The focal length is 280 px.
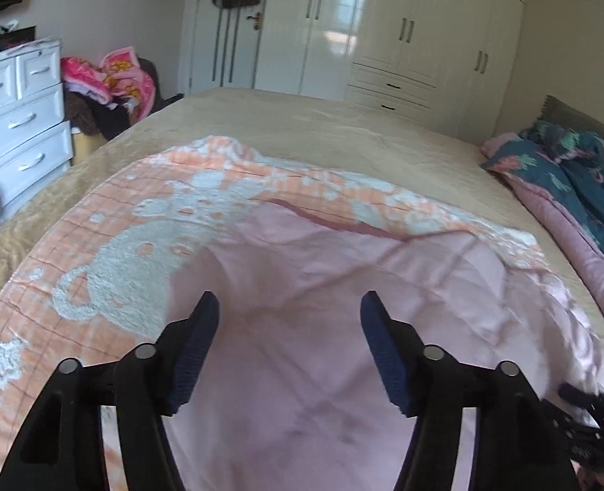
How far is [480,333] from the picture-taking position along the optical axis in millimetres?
196

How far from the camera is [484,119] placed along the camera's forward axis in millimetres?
2132

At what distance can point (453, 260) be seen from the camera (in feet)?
0.826

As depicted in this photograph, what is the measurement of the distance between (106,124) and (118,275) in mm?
1277

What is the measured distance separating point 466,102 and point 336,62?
1296mm

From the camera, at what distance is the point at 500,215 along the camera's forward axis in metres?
0.679

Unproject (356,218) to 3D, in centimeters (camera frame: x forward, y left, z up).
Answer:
(47.2, -9.4, 4.5)

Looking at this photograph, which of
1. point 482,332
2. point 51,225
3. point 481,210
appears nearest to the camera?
point 482,332

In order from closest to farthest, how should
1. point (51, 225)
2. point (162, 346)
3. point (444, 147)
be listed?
point (162, 346)
point (51, 225)
point (444, 147)

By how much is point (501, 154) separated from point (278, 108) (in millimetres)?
1029

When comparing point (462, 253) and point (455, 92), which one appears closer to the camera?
point (462, 253)

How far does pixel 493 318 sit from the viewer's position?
209 mm

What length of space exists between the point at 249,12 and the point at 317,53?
0.975 m

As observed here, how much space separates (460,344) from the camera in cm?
18.7

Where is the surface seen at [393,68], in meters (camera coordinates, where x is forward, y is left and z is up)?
(1.978, -0.822, 1.516)

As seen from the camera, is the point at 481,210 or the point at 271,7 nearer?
the point at 481,210

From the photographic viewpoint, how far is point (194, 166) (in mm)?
498

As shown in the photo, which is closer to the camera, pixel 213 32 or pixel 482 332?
pixel 482 332

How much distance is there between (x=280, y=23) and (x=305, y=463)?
2.582 m

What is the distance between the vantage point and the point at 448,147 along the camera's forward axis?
1193 mm

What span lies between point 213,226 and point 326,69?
2.237 meters

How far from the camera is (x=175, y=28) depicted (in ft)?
6.709

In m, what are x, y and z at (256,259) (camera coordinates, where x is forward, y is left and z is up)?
(0.244, 0.040, -0.012)
